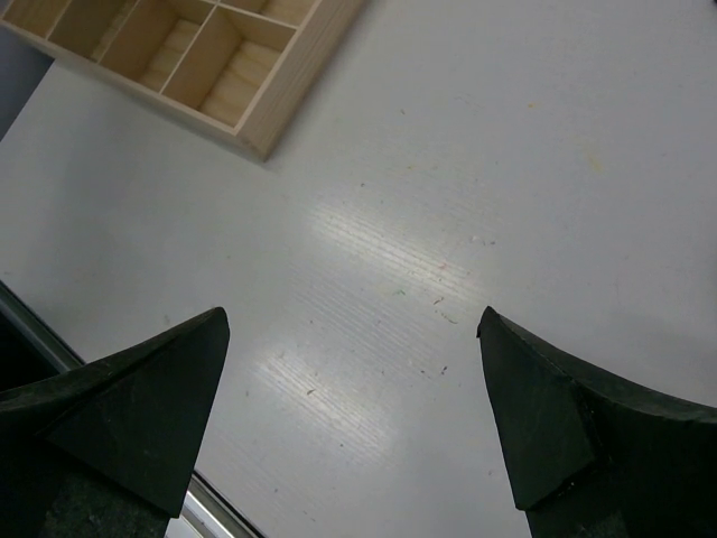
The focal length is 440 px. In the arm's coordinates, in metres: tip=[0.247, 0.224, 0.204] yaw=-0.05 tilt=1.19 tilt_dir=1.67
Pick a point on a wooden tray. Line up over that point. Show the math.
Wooden tray: pixel (230, 66)
Where the gripper would land: (449, 362)
Error right in the image: about -0.216 m
Error up in the image: about 0.310 m
Image right, in the arm's axes = (cos(yaw), sin(yaw)) = (cos(-0.05), sin(-0.05)) = (0.999, -0.050)
Image up, in the arm's axes = (-sin(yaw), cos(yaw)) = (0.050, 0.999)
Move = error right * image right + error up * image up = -0.216 * (0.999, -0.050) + 0.310 * (0.050, 0.999) = (-0.200, 0.320) m
Target = tip + move = (0.247, 0.224) + (-0.200, 0.320) = (0.047, 0.544) m
Length of the move = sqrt((-0.200)^2 + 0.320^2) = 0.377 m
Lined up to begin with (within 0.02 m)? 0.377 >= 0.02, so no
